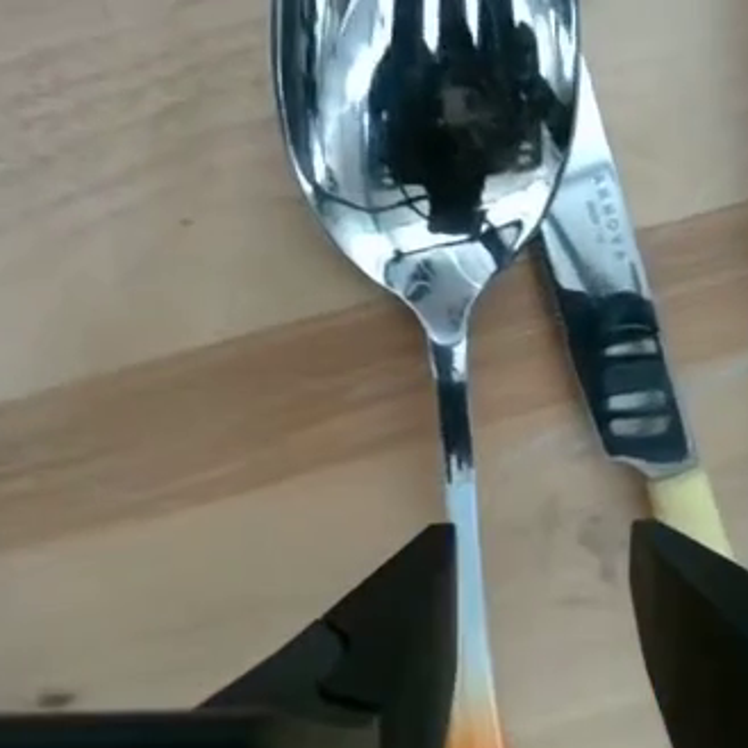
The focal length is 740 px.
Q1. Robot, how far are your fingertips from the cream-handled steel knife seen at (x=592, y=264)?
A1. 46 millimetres

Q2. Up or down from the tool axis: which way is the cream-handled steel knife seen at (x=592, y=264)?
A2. up

